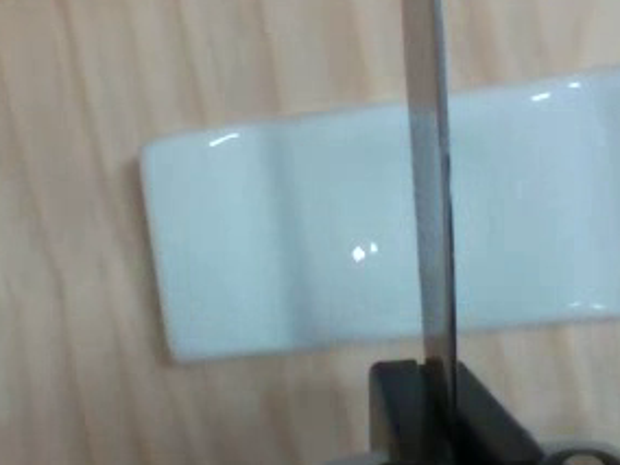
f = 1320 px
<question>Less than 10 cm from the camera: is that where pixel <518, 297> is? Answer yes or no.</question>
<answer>No.</answer>
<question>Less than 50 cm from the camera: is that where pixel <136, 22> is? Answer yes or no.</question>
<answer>Yes.</answer>
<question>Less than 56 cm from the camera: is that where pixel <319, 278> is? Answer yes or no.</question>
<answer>Yes.</answer>
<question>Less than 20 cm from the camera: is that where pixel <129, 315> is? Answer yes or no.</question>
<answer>No.</answer>
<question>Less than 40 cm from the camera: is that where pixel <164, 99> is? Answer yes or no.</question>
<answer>Yes.</answer>
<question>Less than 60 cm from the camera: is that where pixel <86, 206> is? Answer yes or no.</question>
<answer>Yes.</answer>
